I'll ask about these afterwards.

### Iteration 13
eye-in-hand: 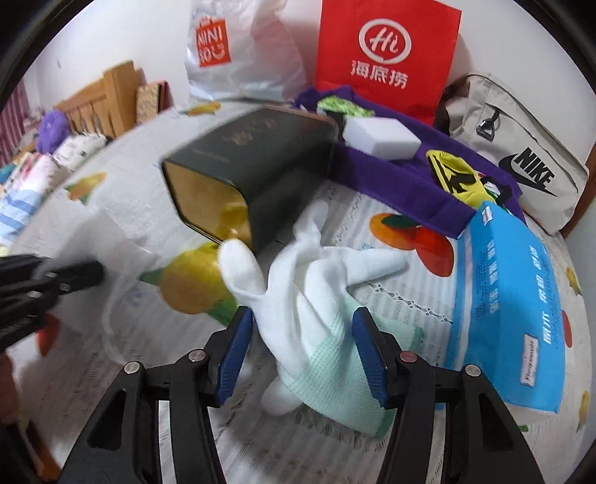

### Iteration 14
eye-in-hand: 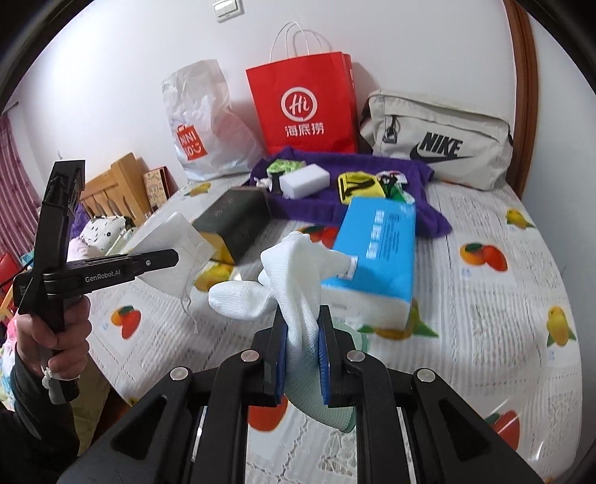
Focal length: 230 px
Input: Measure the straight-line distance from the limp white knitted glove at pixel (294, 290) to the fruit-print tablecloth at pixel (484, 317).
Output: It's about 23.6 cm.
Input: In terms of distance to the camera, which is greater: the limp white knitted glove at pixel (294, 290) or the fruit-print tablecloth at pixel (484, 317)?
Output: The fruit-print tablecloth is further.
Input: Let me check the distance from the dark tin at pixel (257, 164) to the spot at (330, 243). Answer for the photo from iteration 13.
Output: Best guess: 8.0 cm.
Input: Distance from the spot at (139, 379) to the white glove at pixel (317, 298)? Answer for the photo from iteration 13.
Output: That's roughly 8.7 cm.
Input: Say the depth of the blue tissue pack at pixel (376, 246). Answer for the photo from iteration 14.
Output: Estimated at 22.1 cm.
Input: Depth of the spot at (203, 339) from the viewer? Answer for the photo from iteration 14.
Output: The camera is 23.8 cm from the spot at (203, 339).
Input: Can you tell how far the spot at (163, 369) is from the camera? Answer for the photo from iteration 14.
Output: Looks like 21.0 cm.
